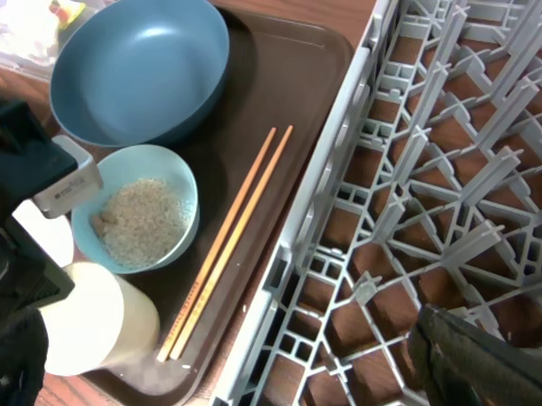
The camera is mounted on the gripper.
(1) do i go right to grab the brown tray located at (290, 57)? Answer yes or no.
Solution: Yes
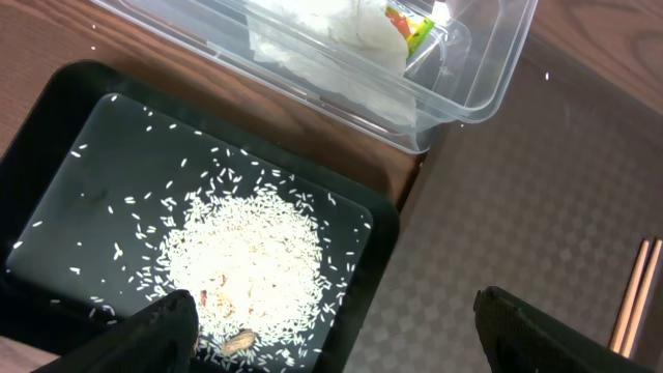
(2) do i go right to grab the black tray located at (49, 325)? Answer yes or no.
Solution: No
